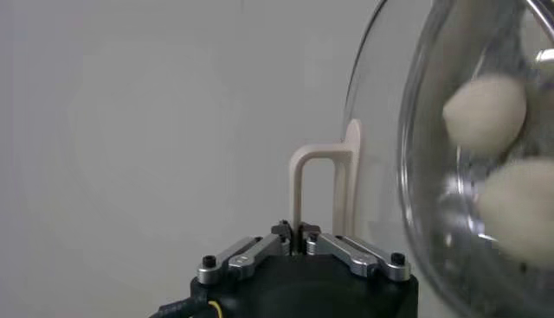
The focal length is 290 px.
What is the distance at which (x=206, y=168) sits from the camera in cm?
52.7

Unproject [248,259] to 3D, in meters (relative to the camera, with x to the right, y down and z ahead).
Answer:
(-0.017, 0.055, 0.160)

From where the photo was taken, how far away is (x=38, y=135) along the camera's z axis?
518 mm

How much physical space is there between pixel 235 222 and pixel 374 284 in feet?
1.387

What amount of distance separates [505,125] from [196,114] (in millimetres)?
439

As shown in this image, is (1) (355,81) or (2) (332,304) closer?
(2) (332,304)

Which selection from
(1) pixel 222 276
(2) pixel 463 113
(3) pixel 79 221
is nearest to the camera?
(1) pixel 222 276

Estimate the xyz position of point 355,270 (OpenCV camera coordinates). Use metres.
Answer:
(0.041, 0.060, 0.155)

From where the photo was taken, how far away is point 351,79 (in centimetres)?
49.7

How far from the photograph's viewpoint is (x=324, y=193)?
53.2cm

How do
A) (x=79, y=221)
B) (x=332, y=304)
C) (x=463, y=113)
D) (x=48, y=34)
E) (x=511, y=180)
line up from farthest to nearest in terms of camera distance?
(x=79, y=221) > (x=48, y=34) > (x=463, y=113) > (x=511, y=180) > (x=332, y=304)

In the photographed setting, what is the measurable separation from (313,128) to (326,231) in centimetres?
19.7

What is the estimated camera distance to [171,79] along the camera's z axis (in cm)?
50.1

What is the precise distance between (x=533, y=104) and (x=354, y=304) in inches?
9.92

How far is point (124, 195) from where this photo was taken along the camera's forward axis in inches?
21.19

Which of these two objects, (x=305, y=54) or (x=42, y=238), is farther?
(x=42, y=238)

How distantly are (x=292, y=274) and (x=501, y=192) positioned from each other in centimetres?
17.6

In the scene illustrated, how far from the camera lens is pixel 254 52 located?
19.29 inches

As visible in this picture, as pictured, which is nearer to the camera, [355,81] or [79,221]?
[355,81]

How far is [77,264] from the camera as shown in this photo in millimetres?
564

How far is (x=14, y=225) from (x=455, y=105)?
2.515ft

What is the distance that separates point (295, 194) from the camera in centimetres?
22.6

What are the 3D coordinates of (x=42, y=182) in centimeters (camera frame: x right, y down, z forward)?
(-45.1, 4.0, 53.5)
